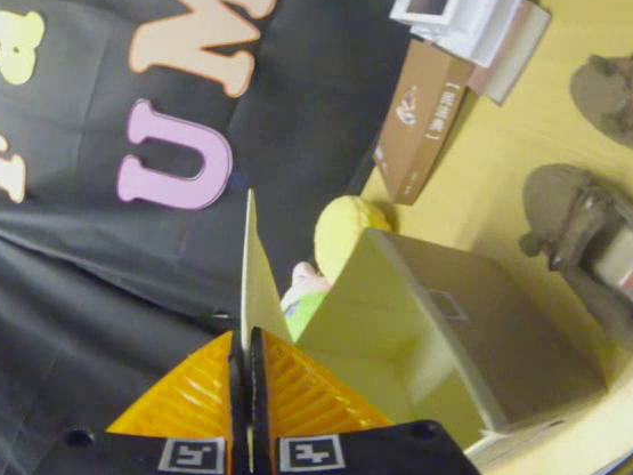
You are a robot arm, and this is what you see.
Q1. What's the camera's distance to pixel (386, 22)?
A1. 738 mm

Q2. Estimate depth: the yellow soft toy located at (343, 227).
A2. 635 mm

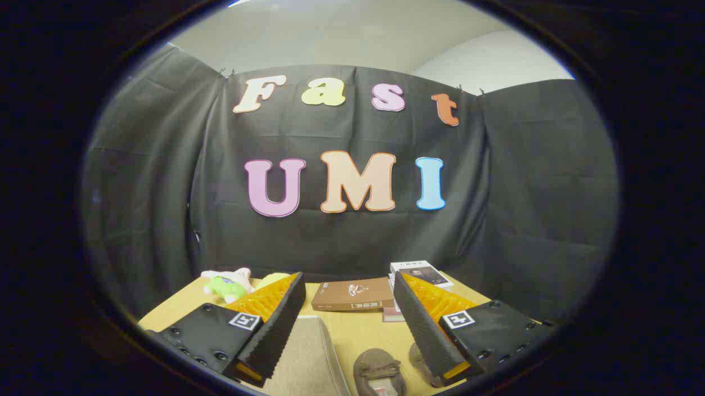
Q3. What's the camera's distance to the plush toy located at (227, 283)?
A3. 438 mm

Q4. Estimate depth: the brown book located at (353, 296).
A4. 520 mm

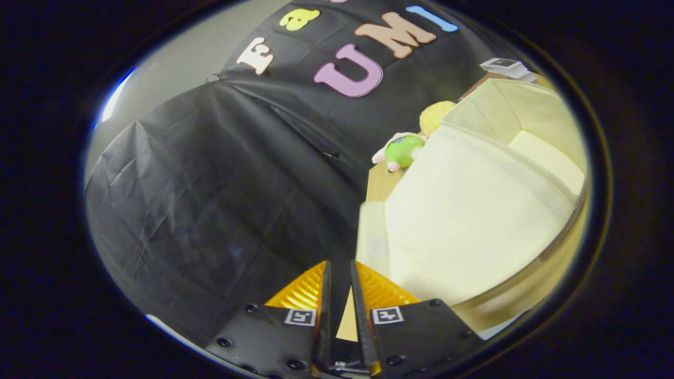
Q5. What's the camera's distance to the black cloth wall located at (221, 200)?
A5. 552 mm

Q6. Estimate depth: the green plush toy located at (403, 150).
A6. 488 mm

